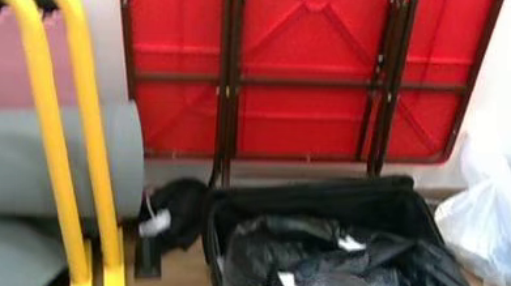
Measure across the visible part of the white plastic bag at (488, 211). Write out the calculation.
True size ≈ 31.0 cm
Endpoints: (474, 272), (501, 155)
Apparent size = √((501 − 474)² + (272 − 155)²) = 120 px
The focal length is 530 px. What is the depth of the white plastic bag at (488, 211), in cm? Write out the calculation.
Distance from the camera = focal length × true size ÷ apparent size = 530 × 31.0 ÷ 120 = 136.9 cm
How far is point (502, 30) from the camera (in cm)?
131.6
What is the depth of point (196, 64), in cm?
120.4
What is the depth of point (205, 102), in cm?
125.9
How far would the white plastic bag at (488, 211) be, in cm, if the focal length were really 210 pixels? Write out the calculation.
Distance from the camera = focal length × true size ÷ apparent size = 210 × 31.0 ÷ 120 = 54.2 cm
